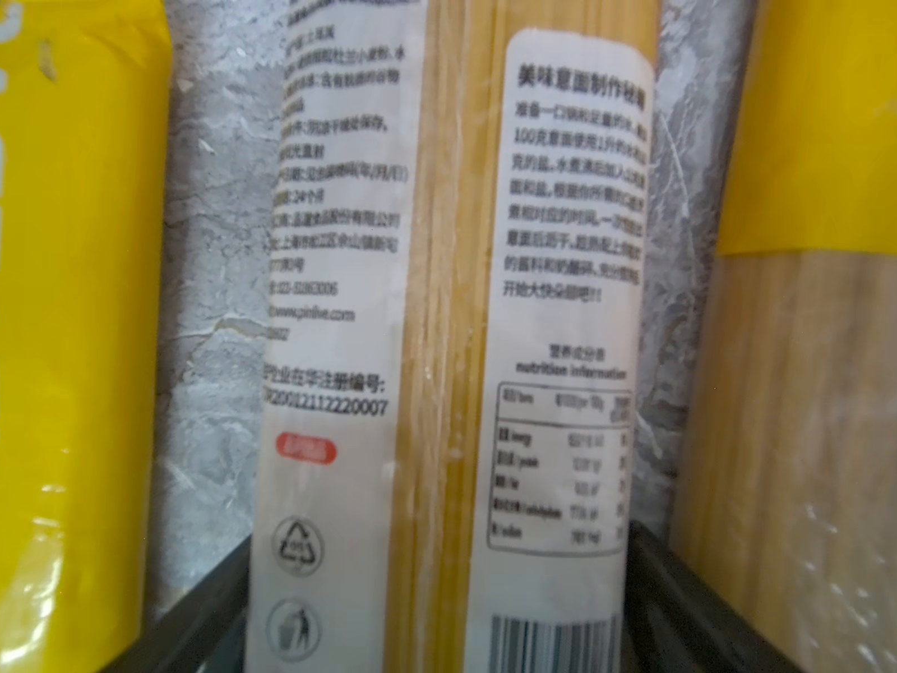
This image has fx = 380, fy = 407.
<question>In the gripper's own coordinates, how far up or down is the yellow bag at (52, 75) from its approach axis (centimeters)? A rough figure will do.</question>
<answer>Up 10cm.</answer>
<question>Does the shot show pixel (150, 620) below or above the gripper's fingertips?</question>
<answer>Below.</answer>
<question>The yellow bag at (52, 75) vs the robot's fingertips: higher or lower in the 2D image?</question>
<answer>Higher.</answer>
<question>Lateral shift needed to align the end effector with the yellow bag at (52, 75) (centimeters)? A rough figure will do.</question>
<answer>Left 8cm.</answer>
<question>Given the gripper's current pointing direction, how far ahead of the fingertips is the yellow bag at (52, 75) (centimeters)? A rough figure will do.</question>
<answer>3cm.</answer>
